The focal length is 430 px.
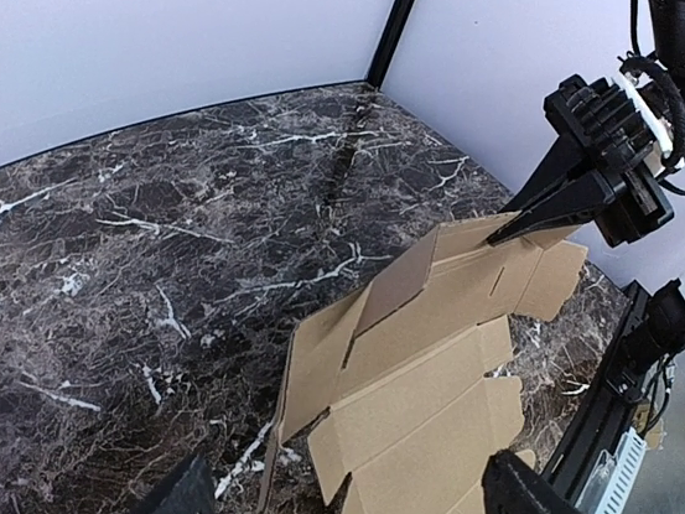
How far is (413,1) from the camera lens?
2.644 ft

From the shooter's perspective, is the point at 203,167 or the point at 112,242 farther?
the point at 203,167

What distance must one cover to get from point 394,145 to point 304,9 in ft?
0.986

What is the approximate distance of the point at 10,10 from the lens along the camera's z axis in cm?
34.1

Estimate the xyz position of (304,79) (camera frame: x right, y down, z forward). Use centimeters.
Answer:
(-7.8, -35.5, 80.3)

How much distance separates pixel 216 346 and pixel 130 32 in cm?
44.8

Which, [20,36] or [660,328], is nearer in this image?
[20,36]

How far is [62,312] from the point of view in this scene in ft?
1.167

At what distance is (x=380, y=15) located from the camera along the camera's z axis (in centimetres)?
81.3

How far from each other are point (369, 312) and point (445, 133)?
30.55 inches

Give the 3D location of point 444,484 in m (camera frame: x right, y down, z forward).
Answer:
(0.086, 0.194, 0.321)

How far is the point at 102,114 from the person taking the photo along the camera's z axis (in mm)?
543

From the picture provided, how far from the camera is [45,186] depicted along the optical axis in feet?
1.468

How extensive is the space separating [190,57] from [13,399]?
0.539 metres

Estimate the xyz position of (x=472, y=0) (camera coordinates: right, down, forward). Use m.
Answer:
(0.259, -0.510, 0.715)

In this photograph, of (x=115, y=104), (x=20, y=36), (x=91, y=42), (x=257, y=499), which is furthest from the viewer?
(x=115, y=104)

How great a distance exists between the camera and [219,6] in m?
0.559

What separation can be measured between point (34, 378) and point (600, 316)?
0.743m

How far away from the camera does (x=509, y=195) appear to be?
740 mm

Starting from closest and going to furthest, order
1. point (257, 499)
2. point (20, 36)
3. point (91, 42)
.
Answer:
point (257, 499) → point (20, 36) → point (91, 42)

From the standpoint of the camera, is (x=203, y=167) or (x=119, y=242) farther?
(x=203, y=167)

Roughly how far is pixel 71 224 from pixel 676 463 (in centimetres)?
85.6

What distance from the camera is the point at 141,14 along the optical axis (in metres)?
0.480
